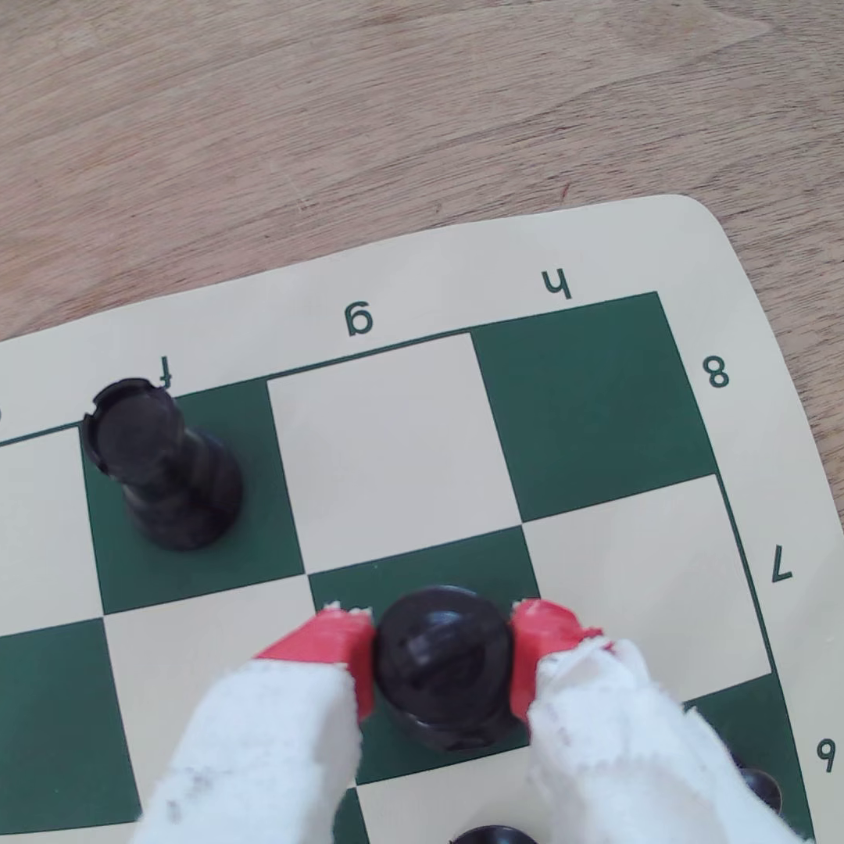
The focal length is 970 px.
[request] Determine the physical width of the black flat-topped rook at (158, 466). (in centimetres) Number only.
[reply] 1.6
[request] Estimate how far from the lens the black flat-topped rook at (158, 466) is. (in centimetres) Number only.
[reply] 14.0
